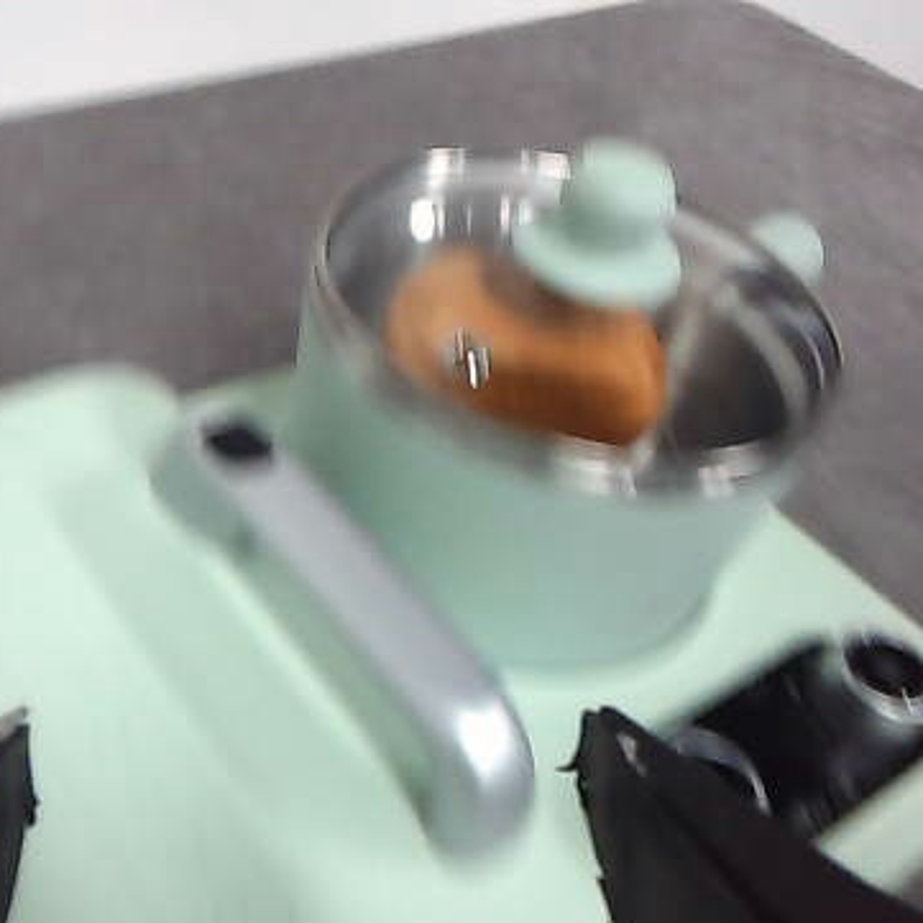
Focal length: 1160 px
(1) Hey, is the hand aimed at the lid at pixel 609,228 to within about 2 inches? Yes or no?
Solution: no
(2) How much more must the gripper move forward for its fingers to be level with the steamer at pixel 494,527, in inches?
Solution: approximately 7.1 inches
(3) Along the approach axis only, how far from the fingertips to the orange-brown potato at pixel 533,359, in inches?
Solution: approximately 8.9 inches
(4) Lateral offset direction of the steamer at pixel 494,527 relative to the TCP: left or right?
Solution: right
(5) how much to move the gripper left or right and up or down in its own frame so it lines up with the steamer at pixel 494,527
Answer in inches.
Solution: right by 1.9 inches, down by 2.1 inches
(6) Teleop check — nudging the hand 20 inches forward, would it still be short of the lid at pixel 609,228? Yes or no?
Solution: no
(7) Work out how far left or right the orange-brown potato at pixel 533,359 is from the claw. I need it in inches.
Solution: right by 2.6 inches
